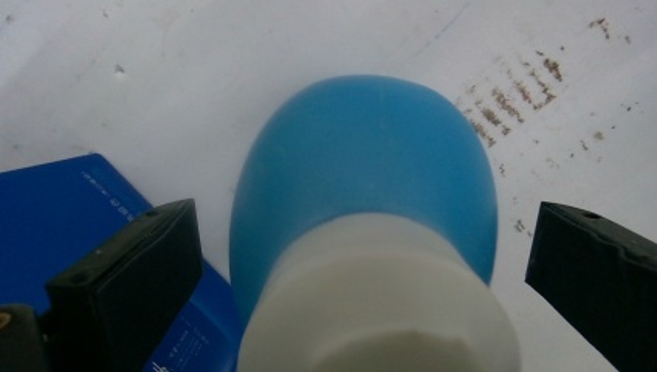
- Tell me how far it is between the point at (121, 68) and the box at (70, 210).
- Around 3.7 inches
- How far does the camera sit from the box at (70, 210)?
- Around 6.9 inches
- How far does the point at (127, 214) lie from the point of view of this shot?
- Around 8.2 inches
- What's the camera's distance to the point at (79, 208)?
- Around 7.1 inches
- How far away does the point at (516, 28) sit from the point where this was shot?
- Around 7.9 inches
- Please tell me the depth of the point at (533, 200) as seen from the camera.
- Around 9.0 inches
